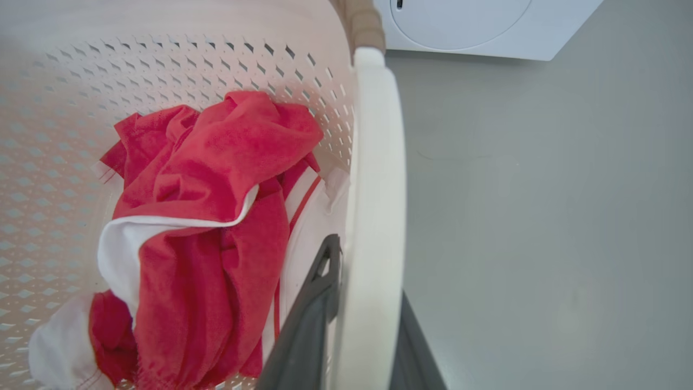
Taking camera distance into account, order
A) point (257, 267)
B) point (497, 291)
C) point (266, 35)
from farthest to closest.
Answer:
1. point (497, 291)
2. point (257, 267)
3. point (266, 35)

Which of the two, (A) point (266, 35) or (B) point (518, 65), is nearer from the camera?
(A) point (266, 35)

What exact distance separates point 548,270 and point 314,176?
16.8 cm

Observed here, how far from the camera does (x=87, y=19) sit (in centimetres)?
13.0

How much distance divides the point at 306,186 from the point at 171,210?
68 millimetres

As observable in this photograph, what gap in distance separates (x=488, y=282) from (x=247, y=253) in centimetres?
15.7

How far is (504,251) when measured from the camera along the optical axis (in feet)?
0.598

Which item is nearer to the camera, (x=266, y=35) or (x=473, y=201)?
(x=266, y=35)

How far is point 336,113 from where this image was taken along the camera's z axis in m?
0.145

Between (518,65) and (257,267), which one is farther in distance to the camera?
(518,65)

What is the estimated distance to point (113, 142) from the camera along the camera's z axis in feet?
0.714

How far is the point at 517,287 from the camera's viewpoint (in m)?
0.177

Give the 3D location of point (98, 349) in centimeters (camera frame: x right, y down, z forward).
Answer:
(-12.3, 7.7, 12.4)

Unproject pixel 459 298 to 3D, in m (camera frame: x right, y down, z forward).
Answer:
(0.078, 0.072, 0.181)

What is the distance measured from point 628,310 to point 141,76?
351 millimetres

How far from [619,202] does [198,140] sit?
0.266 metres

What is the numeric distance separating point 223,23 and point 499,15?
175 millimetres

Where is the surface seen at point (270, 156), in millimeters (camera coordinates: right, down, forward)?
(-38, -19, 135)

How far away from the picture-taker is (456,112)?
0.670ft

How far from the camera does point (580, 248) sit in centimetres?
17.4

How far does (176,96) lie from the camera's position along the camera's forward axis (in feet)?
0.576

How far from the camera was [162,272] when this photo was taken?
0.399ft

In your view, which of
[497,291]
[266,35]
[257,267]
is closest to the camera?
[266,35]
